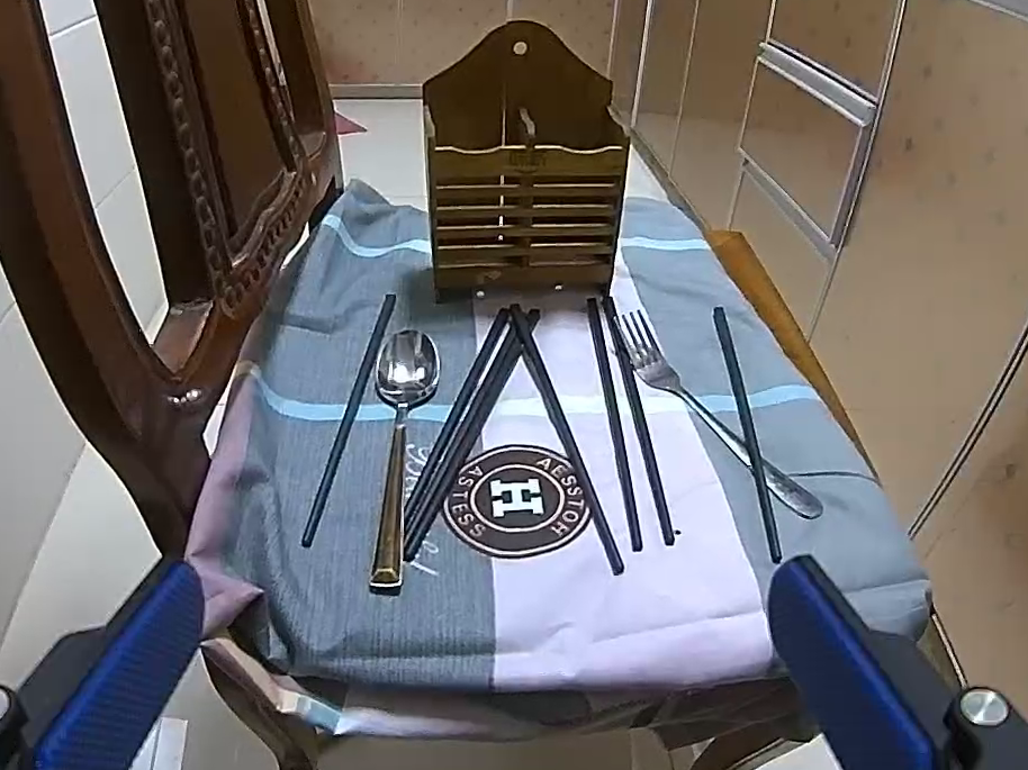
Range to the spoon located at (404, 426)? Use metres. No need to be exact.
The camera is 0.41m from the spoon located at (404, 426).

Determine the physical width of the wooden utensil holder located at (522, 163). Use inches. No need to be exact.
Probably around 5in.

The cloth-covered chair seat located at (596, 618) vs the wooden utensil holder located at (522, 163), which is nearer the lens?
Should be the cloth-covered chair seat.

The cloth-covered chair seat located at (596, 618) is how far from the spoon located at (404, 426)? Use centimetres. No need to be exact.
Looks like 16cm.

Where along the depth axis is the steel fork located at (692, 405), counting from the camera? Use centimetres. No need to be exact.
It's 42cm away.

